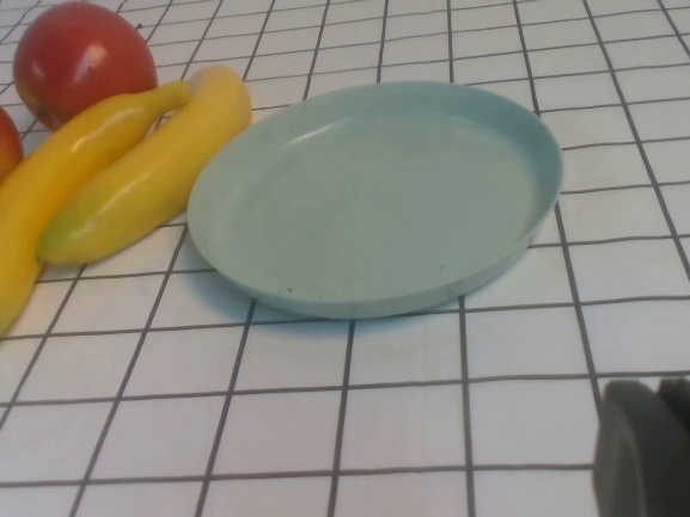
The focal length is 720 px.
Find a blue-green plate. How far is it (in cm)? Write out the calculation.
Position in the image: (370, 190)
Opposite edges: (190, 227), (562, 174)
Apparent size = sqrt((562 - 190)^2 + (227 - 174)^2) = 376 px
True size ≈ 18.3 cm
Distance from the camera = focal length * true size / apparent size = 720 * 18.3 / 376 = 35.0 cm
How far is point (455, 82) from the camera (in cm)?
46.0
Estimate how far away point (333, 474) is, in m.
0.262
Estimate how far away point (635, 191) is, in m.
0.359
